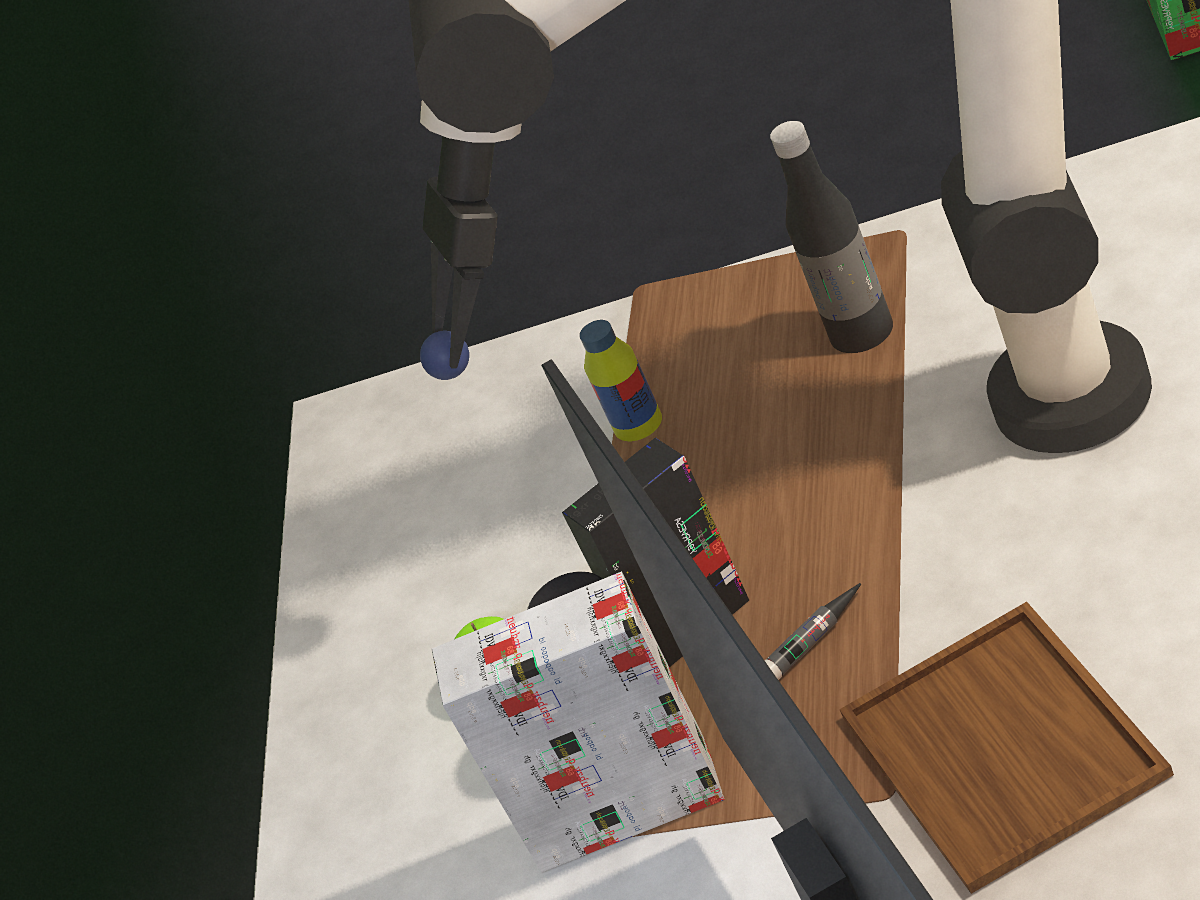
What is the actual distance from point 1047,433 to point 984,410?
9.7 centimetres

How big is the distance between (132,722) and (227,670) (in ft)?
0.482

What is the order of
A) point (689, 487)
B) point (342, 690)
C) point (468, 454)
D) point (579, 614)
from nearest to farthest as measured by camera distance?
point (579, 614)
point (689, 487)
point (342, 690)
point (468, 454)

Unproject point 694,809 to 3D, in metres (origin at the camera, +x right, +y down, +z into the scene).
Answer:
(0.073, 0.277, 1.915)

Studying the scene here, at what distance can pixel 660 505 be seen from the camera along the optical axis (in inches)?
77.27

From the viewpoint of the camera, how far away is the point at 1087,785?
1.801 m

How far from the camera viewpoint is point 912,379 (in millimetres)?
2196

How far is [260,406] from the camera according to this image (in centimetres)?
384.0

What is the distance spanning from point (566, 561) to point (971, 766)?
1.545 ft

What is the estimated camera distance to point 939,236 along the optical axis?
2.329 metres

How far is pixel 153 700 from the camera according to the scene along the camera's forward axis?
11.228 ft

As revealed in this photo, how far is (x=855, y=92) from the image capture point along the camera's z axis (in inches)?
153.30

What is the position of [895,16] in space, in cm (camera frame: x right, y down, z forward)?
(47.7, -69.9, 401.0)

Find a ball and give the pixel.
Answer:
(440, 356)

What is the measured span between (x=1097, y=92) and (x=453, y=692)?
2.169 m

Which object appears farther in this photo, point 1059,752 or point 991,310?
point 991,310

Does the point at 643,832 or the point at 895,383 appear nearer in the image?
the point at 643,832

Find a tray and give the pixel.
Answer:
[1004,746]

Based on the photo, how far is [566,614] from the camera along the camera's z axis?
5.980ft
